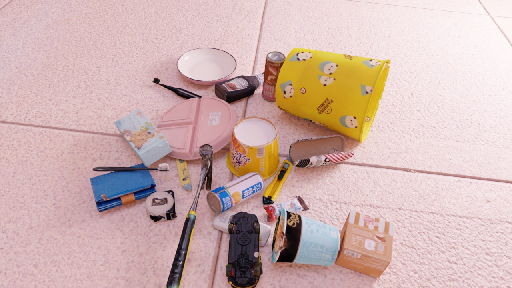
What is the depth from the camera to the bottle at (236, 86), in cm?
114.0
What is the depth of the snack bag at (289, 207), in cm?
84.0
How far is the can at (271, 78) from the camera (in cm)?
108.8
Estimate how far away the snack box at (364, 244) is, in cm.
76.2
